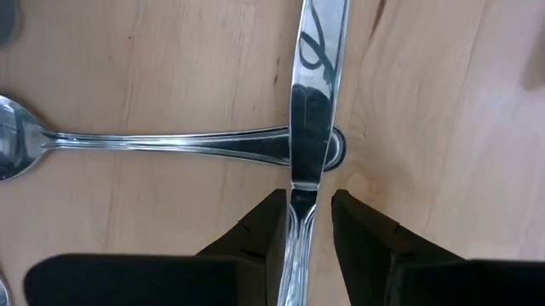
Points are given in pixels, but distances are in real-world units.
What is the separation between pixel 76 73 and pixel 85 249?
0.247 feet

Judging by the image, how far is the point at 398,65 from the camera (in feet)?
0.382

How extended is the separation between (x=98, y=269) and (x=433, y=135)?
128 millimetres

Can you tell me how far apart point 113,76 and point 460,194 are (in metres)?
0.159

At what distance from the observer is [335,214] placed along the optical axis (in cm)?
9.5

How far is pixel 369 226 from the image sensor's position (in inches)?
2.83

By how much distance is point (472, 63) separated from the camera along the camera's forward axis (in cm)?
11.8

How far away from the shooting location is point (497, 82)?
4.69 inches

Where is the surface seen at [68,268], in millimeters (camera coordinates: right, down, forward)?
(-27, 15, 35)

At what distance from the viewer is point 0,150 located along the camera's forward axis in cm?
10.6

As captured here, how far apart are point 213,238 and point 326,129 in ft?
0.223

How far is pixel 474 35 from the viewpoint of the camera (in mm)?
116

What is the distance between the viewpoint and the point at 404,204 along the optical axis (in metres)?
0.124

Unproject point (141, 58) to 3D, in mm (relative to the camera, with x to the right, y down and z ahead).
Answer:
(-54, -40, 112)

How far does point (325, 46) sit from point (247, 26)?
33 millimetres

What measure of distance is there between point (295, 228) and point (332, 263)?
0.026 meters

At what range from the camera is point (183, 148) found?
0.377ft

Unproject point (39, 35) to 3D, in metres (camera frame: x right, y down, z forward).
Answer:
(-0.094, -0.048, 0.109)
